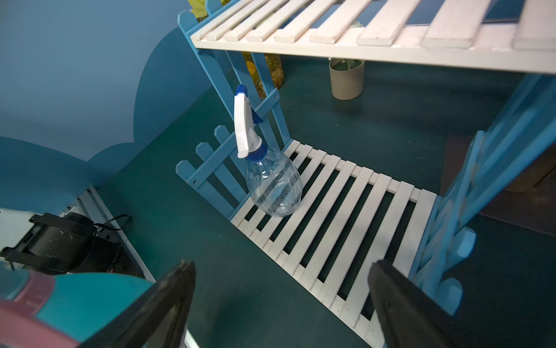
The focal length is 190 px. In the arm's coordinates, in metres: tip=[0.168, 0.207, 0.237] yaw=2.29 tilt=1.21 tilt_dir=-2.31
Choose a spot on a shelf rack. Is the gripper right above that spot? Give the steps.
Shelf rack: pixel (458, 41)
Going straight down, the gripper lands at: (325, 327)
Offset right in the picture ~ 0.098 m
Offset up in the picture ~ 0.074 m
Picture right, in the arm's axes = (cos(yaw), sin(yaw)) = (cos(2.29), sin(2.29)) = (-0.659, 0.752)
Picture up, in the arm's axes = (-sin(yaw), cos(yaw)) = (-0.752, -0.659)
Move = offset right * picture right + offset up * picture up = 0.098 * (-0.659, 0.752) + 0.074 * (-0.752, -0.659) = (-0.120, 0.025) m
Target = tip + move = (0.168, 0.207) + (-0.120, 0.025) = (0.048, 0.232) m
Length of the move = sqrt((-0.120)**2 + 0.025**2) = 0.123 m
Lined up (within 0.02 m)? 0.123 >= 0.02, so no
